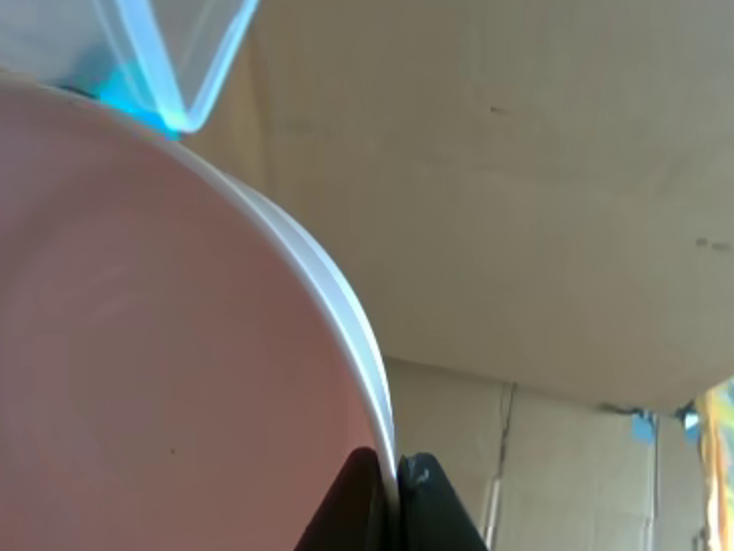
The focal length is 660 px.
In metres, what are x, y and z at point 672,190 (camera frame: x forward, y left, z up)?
(0.683, -0.328, 0.092)

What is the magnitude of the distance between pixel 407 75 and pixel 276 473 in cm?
55.7

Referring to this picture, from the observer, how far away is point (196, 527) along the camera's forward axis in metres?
0.12

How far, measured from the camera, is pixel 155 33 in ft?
0.62

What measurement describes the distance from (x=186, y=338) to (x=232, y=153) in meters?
0.53

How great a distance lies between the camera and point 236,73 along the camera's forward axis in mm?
581

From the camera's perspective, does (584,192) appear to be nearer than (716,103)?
No

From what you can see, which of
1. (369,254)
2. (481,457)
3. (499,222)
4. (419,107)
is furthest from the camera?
(481,457)

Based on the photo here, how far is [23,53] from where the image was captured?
0.945 ft

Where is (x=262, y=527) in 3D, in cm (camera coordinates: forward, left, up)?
(12.3, 1.9, -4.6)

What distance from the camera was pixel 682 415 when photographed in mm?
1358

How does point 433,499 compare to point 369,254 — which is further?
point 369,254

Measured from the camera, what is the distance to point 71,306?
12.3 centimetres

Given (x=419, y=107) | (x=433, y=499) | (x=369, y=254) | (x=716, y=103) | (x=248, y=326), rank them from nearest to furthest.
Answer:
(x=433, y=499), (x=248, y=326), (x=716, y=103), (x=419, y=107), (x=369, y=254)

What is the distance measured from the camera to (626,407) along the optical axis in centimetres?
129.6

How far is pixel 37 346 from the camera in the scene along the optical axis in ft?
0.41

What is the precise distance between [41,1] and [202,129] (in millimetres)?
241

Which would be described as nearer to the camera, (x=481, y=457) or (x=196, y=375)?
(x=196, y=375)

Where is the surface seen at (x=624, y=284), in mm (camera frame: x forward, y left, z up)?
(876, -351, -12)

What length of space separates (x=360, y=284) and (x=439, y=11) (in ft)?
1.88

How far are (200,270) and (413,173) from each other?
0.67 metres

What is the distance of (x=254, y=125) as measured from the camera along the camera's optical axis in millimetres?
678

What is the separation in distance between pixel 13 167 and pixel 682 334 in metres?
1.02
